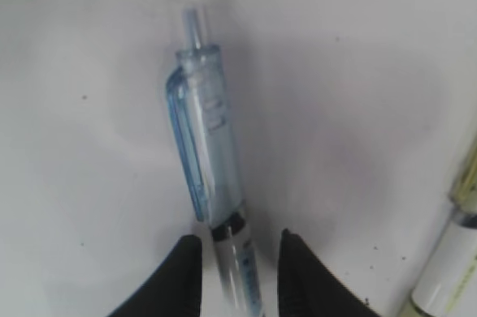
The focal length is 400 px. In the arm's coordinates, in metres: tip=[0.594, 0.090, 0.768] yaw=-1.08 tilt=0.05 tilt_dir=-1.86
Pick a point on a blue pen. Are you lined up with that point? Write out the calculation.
Blue pen: at (218, 221)
Going straight down, the gripper lands at: (241, 262)
Offset right in the picture ≈ -0.007 m
Offset up in the picture ≈ 0.016 m
Picture right, in the arm's axes = (cos(yaw), sin(yaw)) = (cos(-1.08), sin(-1.08)) = (0.471, -0.882)
Picture up, in the arm's axes = (-sin(yaw), cos(yaw)) = (0.882, 0.471)
Move = offset right × picture right + offset up × picture up = -0.007 × (0.471, -0.882) + 0.016 × (0.882, 0.471) = (0.011, 0.014) m
Goal = tip + move = (0.594, 0.090) + (0.011, 0.014) = (0.605, 0.104) m
Length of the move = √(0.011² + 0.014²) = 0.018 m
Lined up (within 0.02 m)? 0.018 < 0.02, so yes
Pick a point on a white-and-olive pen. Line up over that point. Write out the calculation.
White-and-olive pen: at (461, 246)
Going straight down, the gripper lands at: (241, 262)
Offset right in the picture ≈ 0.063 m
Offset up in the picture ≈ 0.007 m
Picture right, in the arm's axes = (cos(yaw), sin(yaw)) = (cos(-1.08), sin(-1.08)) = (0.471, -0.882)
Picture up, in the arm's axes = (-sin(yaw), cos(yaw)) = (0.882, 0.471)
Move = offset right × picture right + offset up × picture up = 0.063 × (0.471, -0.882) + 0.007 × (0.882, 0.471) = (0.036, -0.052) m
Goal = tip + move = (0.594, 0.090) + (0.036, -0.052) = (0.630, 0.038) m
Length of the move = √(0.036² + (-0.052)²) = 0.063 m
Lined up to begin with (within 0.02 m)? 0.063 ≥ 0.02, so no
